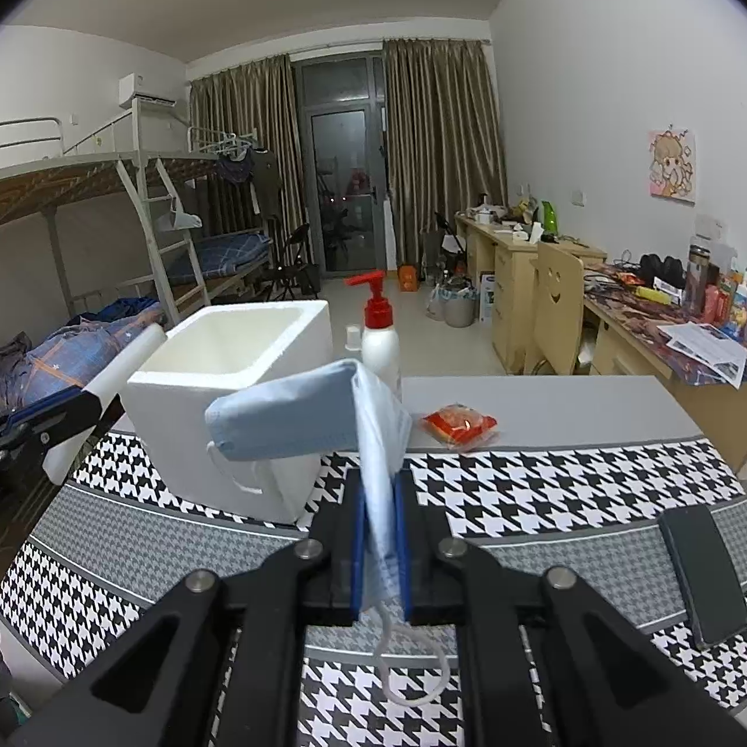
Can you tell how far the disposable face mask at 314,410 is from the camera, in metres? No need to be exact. 0.15 metres.
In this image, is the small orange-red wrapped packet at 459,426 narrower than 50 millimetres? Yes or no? No
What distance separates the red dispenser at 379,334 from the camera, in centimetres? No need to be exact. Roughly 34 centimetres from the viewpoint.
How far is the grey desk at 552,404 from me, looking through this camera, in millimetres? It's roughly 457 millimetres from the lens.
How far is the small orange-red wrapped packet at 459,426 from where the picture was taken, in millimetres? 400 millimetres.
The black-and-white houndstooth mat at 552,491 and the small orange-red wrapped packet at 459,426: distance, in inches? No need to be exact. Around 5 inches.
